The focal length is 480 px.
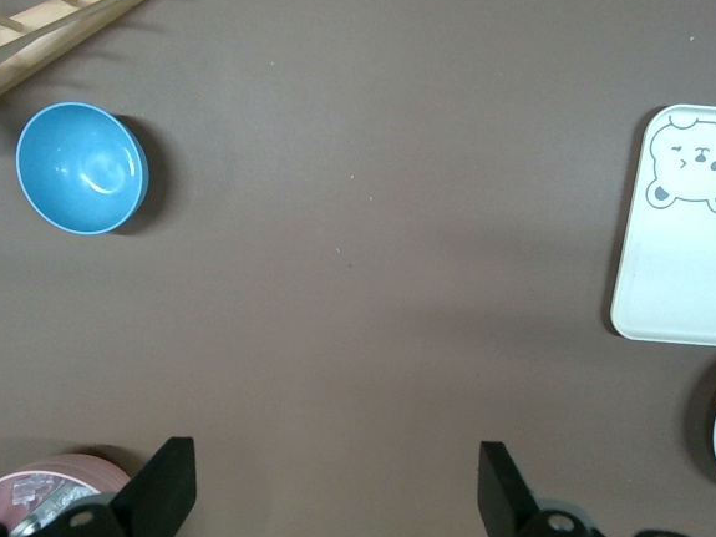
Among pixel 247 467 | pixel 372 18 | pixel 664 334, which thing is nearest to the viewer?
pixel 372 18

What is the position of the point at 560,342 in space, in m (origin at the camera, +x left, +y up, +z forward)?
(-0.247, -0.090, 0.578)

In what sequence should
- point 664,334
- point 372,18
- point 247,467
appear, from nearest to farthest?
point 372,18 → point 664,334 → point 247,467

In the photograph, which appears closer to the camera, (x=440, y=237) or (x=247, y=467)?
(x=440, y=237)

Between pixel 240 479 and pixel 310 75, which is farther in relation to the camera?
pixel 240 479

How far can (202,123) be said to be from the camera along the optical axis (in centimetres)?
55.2

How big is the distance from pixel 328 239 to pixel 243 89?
191 mm

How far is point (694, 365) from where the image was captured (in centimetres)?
57.6

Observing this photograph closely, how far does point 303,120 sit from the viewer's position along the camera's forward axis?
54.7 cm

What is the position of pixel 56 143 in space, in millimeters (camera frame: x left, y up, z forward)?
(326, 135, 531)

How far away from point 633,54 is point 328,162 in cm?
35.1

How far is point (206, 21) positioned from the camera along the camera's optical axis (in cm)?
53.4

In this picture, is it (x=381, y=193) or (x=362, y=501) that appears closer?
(x=381, y=193)

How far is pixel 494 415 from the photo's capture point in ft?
1.962

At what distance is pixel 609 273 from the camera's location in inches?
22.08

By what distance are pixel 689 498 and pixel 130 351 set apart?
0.746m

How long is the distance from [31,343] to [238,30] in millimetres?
457

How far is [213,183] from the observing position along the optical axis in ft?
1.849

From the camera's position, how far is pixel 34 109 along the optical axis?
55.8 cm

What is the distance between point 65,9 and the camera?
48.8 cm

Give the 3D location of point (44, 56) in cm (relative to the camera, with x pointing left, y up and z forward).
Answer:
(33.9, 22.9, 53.4)

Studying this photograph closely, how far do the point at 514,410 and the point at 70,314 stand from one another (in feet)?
1.859

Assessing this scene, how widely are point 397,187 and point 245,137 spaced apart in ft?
0.593
